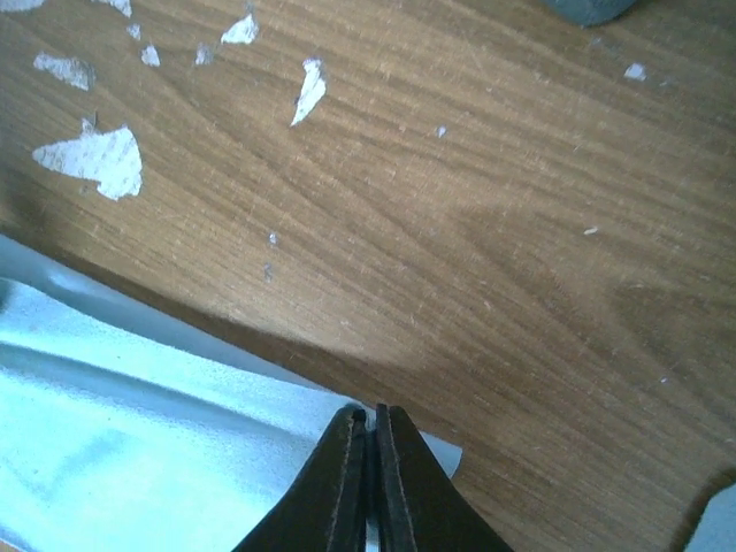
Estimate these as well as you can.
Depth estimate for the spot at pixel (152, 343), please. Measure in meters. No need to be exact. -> 0.11 meters
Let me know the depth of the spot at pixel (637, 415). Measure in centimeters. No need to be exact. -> 9 centimeters
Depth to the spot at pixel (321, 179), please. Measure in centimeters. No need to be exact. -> 11 centimeters
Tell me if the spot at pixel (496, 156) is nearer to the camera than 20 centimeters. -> yes
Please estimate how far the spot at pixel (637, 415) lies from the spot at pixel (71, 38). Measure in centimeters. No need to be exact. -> 17 centimeters
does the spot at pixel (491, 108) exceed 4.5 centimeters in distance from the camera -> yes
